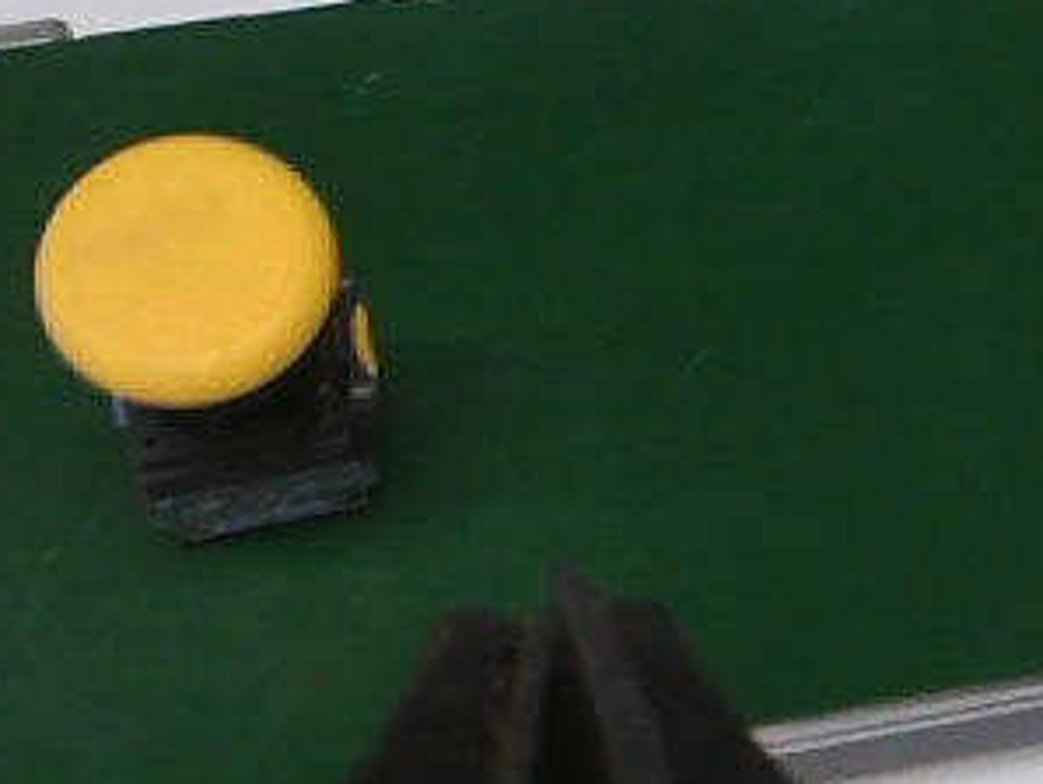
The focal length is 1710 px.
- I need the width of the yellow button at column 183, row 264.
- Measured across, the yellow button at column 183, row 264 comes to 1.5 inches.
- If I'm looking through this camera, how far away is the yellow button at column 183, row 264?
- The camera sees the yellow button at column 183, row 264 at a depth of 9.1 inches.
